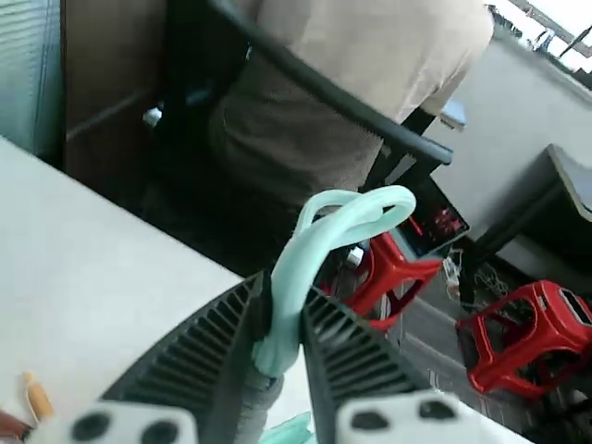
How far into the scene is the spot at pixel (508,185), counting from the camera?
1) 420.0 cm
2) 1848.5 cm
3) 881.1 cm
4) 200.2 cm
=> 4)
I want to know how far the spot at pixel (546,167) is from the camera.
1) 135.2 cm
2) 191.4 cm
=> 2)
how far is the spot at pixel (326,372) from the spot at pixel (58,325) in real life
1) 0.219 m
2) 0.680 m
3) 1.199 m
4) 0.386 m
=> 4)
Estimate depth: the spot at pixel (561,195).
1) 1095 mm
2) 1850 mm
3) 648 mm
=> 2)
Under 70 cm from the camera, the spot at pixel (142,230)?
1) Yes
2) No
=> 1)
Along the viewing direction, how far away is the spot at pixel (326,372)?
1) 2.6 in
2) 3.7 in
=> 2)
